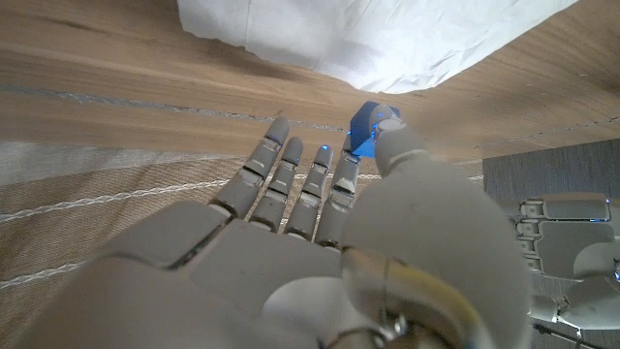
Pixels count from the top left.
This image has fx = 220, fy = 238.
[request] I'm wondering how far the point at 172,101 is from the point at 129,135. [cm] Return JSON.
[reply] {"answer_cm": 18.8}
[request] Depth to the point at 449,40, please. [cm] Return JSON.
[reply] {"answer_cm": 15.1}
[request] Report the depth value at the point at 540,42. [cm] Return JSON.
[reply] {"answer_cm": 15.5}
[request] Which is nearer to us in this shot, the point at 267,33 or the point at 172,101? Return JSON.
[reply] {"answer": "point at 267,33"}
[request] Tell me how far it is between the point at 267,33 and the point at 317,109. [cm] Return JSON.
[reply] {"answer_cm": 12.6}
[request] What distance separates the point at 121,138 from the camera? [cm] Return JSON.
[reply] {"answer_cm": 37.0}
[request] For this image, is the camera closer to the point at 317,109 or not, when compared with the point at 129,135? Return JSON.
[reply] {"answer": true}
